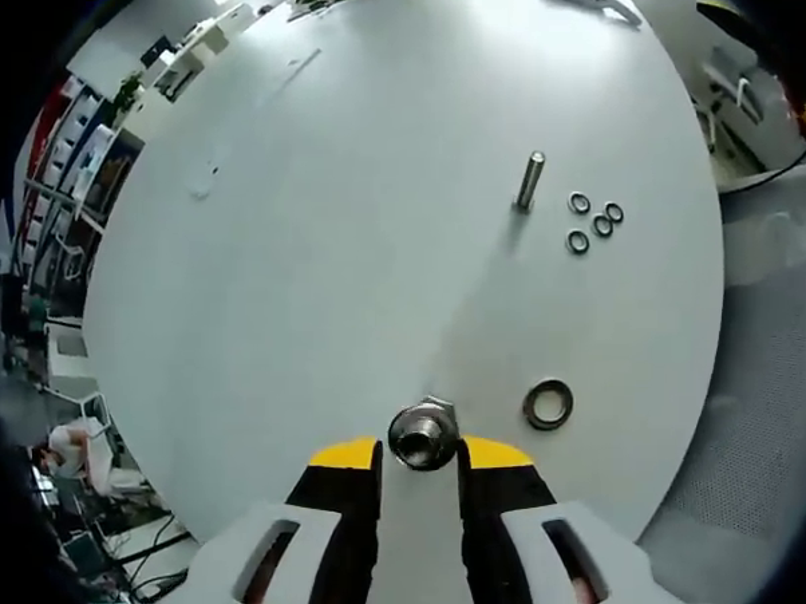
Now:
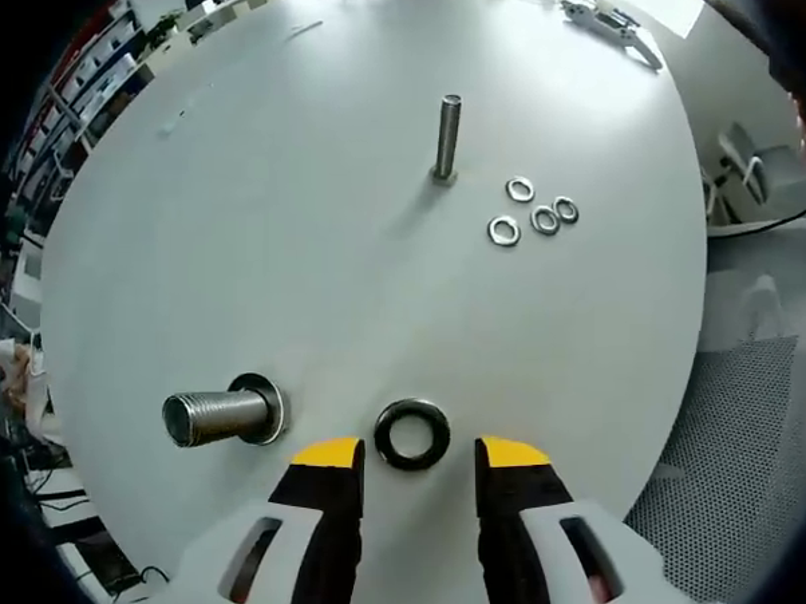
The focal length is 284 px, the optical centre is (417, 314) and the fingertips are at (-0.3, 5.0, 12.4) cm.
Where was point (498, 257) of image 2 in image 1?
[578, 263]
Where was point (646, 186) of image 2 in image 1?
[664, 170]
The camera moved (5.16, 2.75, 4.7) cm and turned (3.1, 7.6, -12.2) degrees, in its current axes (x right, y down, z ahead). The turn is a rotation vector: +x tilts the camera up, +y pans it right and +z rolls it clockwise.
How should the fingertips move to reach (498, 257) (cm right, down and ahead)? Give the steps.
Match in image 1: (578, 263)
Lens distortion: large, but it mostly cancels out here
With the camera's turn undone = (578, 263) rotated by (-3.1, -7.6, 12.2) degrees = (536, 310)
Parallax in y = 310 - 257 = 53 px
Pixels from centre = 310 - 314 = -4 px
Depth = (focal length · move down - pixels from centre · move ahead) / parallax = (284 · 2.75 - (-4) · 4.7) / 53 = (781 - (-18.8)) / 53 = 799.8 / 53 = 15.1 cm
Right of the camera ≈ 4.5 cm
Down from the camera ≈ -3.1 cm
Offset = (right, down, depth) - fingertips = (4.5, -3.1, 15.1) - (-0.3, 5.0, 12.4) = (4.8, -8.1, 2.7) cm
Is that point where the fingertips would close? no
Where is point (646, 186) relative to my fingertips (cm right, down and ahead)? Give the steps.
Match in image 1: (664, 170)
Lens distortion: too large to triangulate
Depth by eye ≈ 16.4 cm
Right of the camera ≈ 19.5 cm
Down from the camera ≈ -10.9 cm
Offset = (right, down, depth) - fingertips = (19.5, -10.9, 16.4) - (-0.3, 5.0, 12.4) = (19.8, -15.9, 4.0) cm
Is that point where the fingertips would close? no
